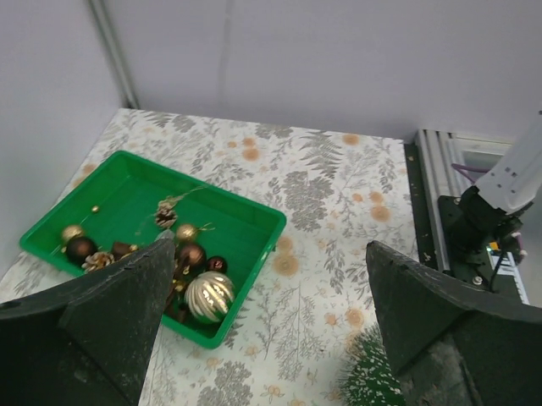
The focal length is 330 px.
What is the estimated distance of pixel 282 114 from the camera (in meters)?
0.826

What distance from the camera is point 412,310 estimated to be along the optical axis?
0.099m

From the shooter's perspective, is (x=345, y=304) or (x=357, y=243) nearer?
(x=345, y=304)

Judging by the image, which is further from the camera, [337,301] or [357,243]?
[357,243]

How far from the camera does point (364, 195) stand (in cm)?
67.7

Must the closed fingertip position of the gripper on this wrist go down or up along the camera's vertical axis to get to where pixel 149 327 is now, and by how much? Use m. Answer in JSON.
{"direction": "down", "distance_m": 0.025}

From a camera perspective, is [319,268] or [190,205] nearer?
[319,268]

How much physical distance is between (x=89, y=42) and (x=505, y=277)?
925 mm

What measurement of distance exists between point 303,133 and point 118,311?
0.735 meters

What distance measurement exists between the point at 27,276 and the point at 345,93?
72.3 cm

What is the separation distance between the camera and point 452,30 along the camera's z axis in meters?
0.620

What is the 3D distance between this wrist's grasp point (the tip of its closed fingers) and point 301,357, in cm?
39.7

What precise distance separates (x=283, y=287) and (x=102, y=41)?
2.146 ft

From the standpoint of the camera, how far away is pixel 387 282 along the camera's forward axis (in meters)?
0.121

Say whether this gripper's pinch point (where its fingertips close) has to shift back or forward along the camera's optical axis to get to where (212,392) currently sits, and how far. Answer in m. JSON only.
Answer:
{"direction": "forward", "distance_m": 0.306}

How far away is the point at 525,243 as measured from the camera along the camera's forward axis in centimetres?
61.5

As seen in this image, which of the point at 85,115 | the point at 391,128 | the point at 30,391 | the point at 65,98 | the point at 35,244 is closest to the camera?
the point at 30,391

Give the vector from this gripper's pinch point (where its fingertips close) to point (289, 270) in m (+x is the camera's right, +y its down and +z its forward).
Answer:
(0.031, 0.092, 0.422)

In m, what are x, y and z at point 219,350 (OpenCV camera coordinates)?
(-0.078, 0.215, 0.489)

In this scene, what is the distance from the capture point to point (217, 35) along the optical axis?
69.3 cm

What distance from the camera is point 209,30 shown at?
685 millimetres

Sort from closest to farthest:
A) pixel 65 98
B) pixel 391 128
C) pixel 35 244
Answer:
pixel 35 244 → pixel 65 98 → pixel 391 128

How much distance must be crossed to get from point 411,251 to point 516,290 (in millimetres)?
177

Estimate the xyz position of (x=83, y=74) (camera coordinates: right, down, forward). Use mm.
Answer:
(-394, -275, 682)

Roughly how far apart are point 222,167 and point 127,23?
0.366 m

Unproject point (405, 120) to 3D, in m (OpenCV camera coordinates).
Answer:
(0.321, -0.207, 0.794)

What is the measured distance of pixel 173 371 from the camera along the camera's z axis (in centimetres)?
47.0
